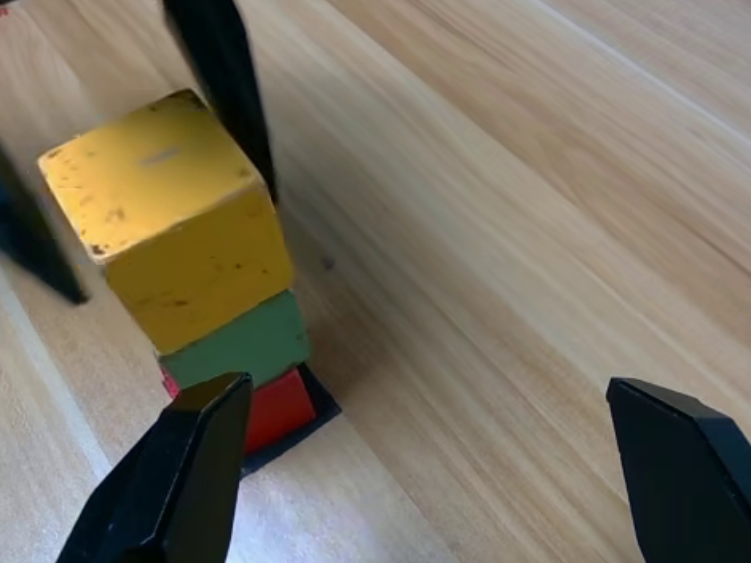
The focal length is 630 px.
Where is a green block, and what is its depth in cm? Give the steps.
Pixel: (263, 342)
Endpoints: (181, 387), (302, 322)
Size in the image = sqrt((302 - 181)^2 + (387 - 322)^2) = 137 px
True size: about 3.9 cm
Depth = focal length * true size / size in the image = 630 * 3.9 / 137 = 17.9 cm
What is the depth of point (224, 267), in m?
0.150
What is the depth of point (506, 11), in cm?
34.6
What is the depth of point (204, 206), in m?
0.136
